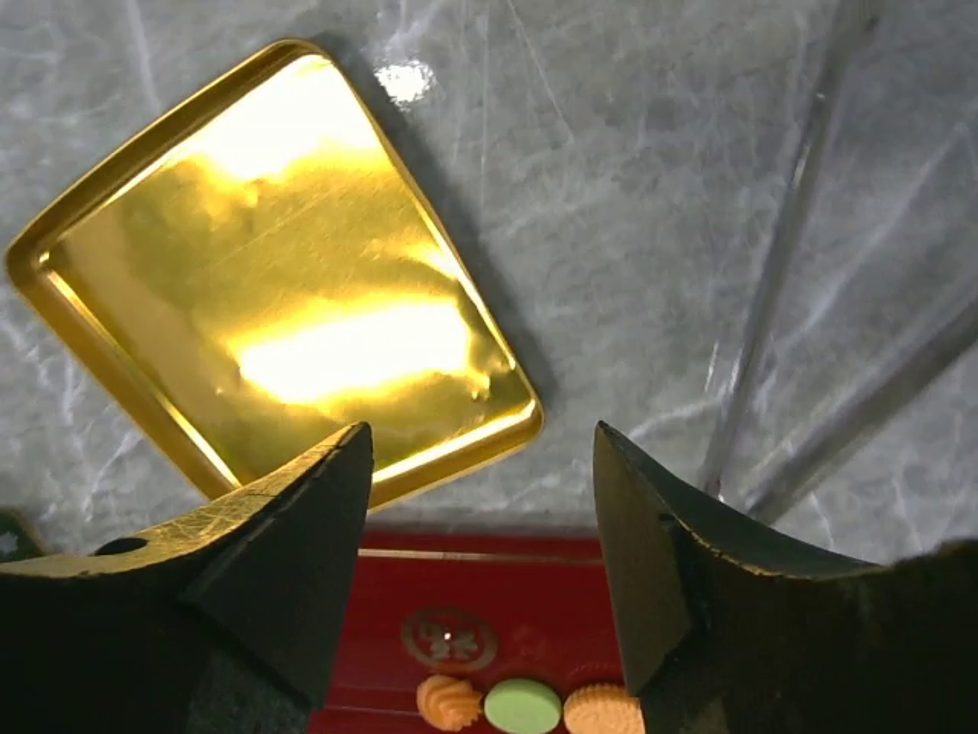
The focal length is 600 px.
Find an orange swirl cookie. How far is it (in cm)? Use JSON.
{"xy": [450, 707], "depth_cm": 34.8}
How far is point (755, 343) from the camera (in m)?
0.234
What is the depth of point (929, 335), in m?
0.225
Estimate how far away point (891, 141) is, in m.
0.195
